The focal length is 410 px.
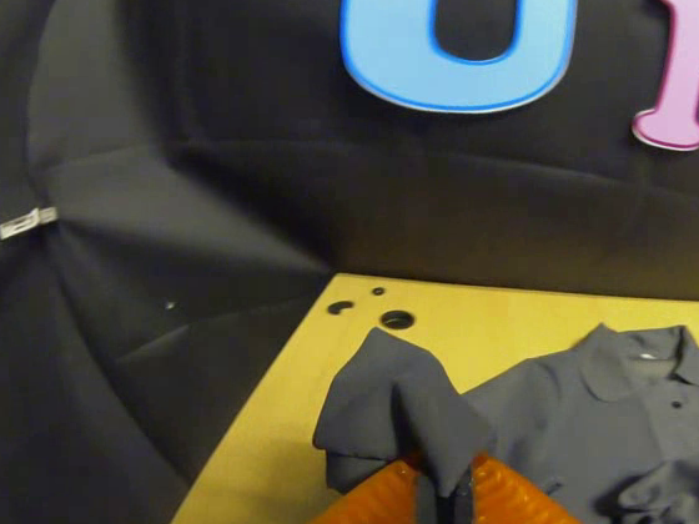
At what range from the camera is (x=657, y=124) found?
0.39 metres

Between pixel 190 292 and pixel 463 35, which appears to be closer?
pixel 463 35

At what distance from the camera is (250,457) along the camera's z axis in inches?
14.34

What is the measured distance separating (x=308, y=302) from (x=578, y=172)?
529 mm

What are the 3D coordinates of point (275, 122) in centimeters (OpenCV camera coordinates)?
(-11.3, -22.0, 53.1)

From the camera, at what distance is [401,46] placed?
42.9 cm

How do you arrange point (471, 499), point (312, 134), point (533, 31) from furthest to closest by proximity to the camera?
point (312, 134), point (533, 31), point (471, 499)

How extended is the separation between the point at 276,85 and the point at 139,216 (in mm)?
314

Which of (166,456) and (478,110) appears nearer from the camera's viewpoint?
(478,110)

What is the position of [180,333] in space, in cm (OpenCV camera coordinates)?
(-30.8, 13.8, 66.2)

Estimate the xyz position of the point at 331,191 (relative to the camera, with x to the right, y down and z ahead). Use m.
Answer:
(-0.030, -0.120, 0.595)

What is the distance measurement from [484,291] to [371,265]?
0.20 metres

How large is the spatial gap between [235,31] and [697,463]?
77.3 centimetres

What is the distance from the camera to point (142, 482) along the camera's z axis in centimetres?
57.6

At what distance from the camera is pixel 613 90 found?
388 millimetres

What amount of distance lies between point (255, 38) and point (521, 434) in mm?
642

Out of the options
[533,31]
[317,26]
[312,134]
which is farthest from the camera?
[312,134]

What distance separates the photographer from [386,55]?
439mm

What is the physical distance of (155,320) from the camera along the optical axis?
637 millimetres

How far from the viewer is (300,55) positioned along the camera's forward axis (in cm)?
46.3

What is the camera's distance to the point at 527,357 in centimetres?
48.1

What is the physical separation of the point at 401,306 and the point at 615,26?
570mm

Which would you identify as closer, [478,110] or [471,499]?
[471,499]
